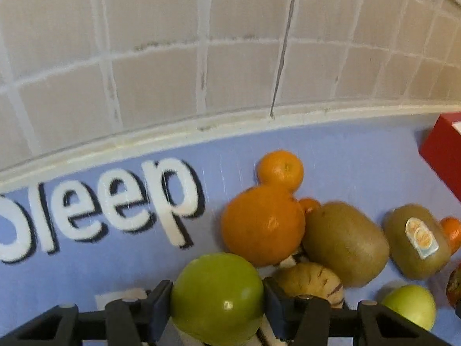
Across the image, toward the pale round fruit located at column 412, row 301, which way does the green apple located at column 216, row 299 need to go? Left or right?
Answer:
Right
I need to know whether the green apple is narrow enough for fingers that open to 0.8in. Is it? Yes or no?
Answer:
No
